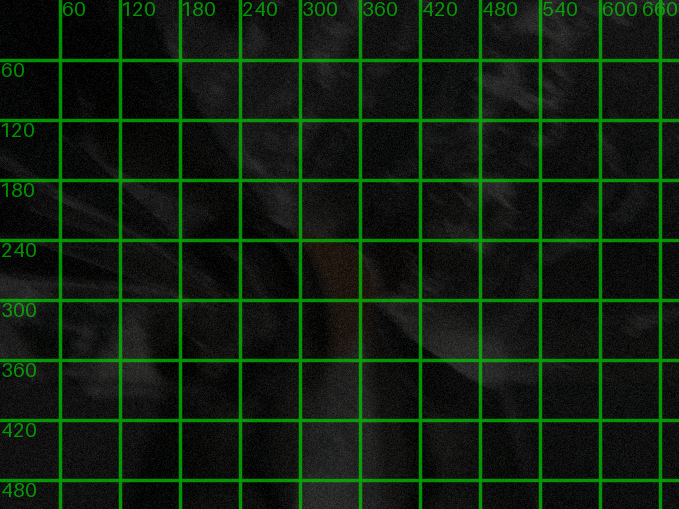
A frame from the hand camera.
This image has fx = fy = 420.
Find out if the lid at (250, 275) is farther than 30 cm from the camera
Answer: no
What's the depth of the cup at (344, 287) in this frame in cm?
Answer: 18.5 cm
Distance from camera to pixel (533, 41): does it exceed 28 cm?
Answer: no
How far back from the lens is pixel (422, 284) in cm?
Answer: 23.2 cm
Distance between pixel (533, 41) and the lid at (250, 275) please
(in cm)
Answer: 17.7 cm
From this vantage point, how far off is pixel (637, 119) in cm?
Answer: 18.4 cm
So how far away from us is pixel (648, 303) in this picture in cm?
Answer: 18.7 cm
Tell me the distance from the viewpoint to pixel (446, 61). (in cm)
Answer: 21.9 cm
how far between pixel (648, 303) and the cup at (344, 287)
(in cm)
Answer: 13.8 cm
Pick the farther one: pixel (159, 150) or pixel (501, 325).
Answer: pixel (501, 325)
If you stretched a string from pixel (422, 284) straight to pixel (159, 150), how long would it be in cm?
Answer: 14.7 cm
